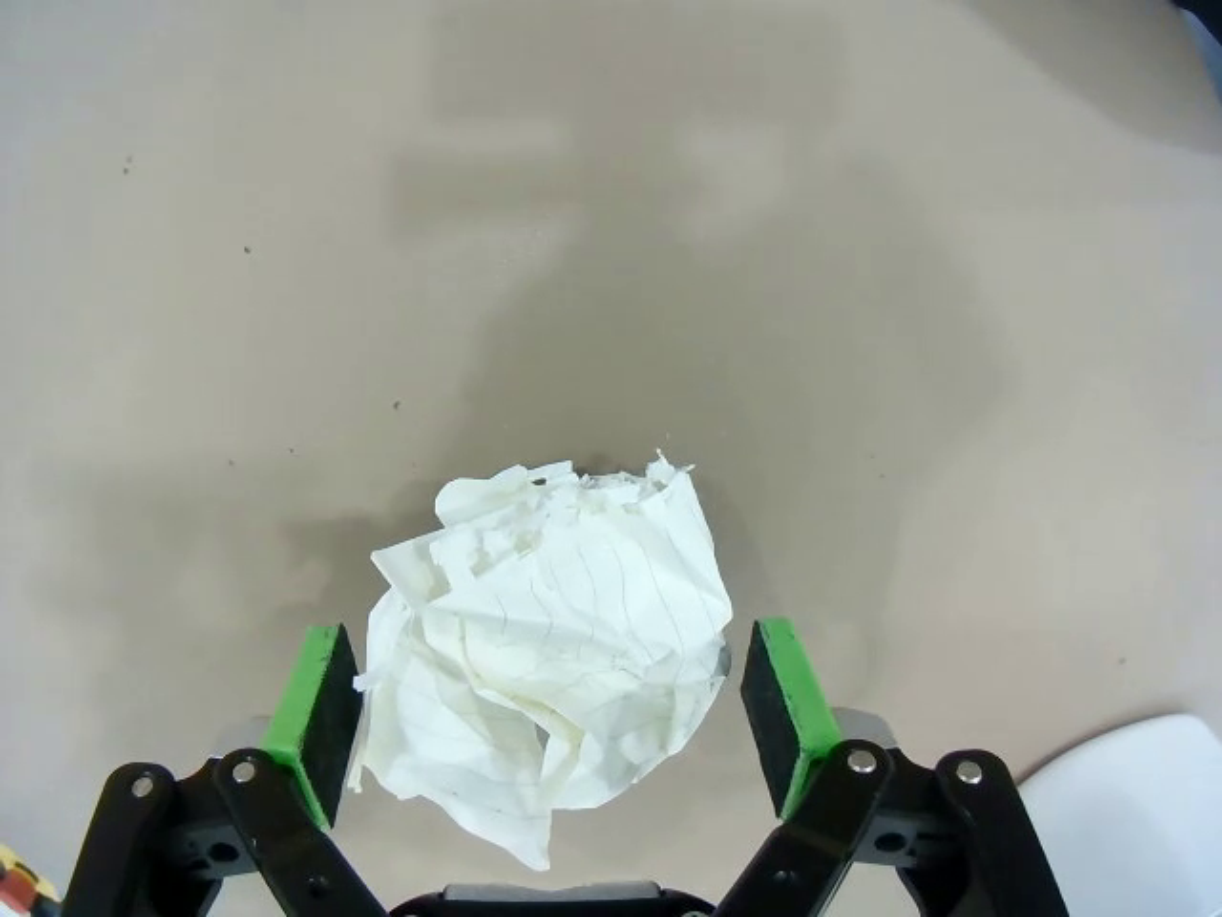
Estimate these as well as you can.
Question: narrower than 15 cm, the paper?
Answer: Yep

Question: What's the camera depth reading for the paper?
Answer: 11.6 cm

